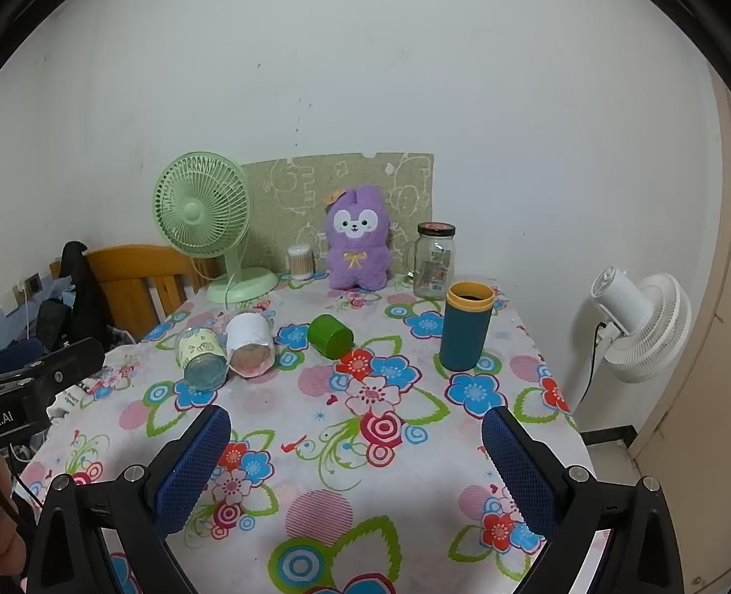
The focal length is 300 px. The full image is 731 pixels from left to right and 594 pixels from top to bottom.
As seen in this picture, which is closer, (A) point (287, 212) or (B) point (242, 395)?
(B) point (242, 395)

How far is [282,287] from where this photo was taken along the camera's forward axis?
2.192 feet

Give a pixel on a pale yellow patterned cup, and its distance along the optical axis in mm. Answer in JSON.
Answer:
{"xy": [201, 354], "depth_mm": 333}

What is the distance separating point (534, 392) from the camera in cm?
33.6

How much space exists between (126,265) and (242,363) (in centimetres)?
74.4

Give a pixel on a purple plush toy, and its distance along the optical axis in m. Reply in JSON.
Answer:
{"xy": [358, 237], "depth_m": 0.601}

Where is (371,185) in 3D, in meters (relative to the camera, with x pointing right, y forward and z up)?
(0.014, 0.638, 0.245)

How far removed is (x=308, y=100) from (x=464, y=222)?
45.2cm

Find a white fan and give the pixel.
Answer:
(644, 320)

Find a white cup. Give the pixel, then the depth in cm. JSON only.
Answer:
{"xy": [250, 345], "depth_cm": 35.6}

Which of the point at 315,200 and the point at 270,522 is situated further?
the point at 315,200

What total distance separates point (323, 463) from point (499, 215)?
0.622 metres

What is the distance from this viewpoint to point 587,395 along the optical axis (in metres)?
0.788

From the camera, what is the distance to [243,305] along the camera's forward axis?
0.592 metres

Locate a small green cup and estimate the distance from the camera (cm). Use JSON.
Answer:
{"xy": [329, 335], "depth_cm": 40.0}

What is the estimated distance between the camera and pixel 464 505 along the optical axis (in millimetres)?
211

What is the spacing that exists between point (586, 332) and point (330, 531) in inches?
34.07

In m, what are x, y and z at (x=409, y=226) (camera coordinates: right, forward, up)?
(0.101, 0.676, 0.162)

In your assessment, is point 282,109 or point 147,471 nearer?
point 147,471

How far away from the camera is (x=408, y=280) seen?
0.684 metres

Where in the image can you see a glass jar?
[434,259]

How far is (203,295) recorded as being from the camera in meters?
0.648

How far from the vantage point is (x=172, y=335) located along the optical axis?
489 mm
